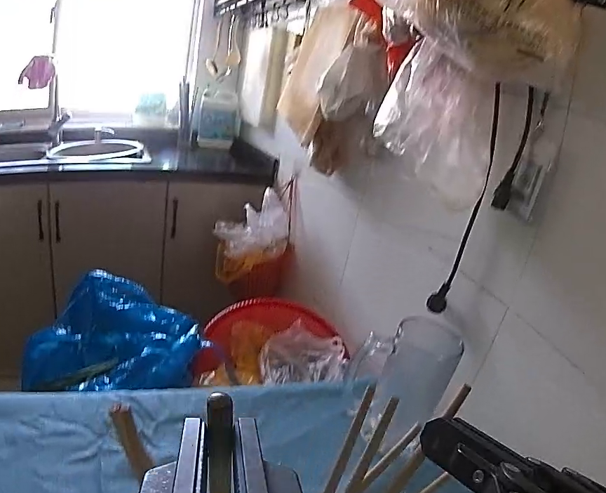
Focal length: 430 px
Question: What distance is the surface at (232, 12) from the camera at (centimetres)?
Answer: 149.0 cm

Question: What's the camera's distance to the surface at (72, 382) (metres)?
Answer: 0.625 m

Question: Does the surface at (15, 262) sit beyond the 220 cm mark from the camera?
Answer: nope

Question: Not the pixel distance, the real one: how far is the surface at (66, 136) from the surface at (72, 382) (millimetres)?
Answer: 1203 mm

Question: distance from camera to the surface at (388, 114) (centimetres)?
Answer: 62.5 cm

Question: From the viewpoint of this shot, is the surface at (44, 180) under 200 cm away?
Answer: yep

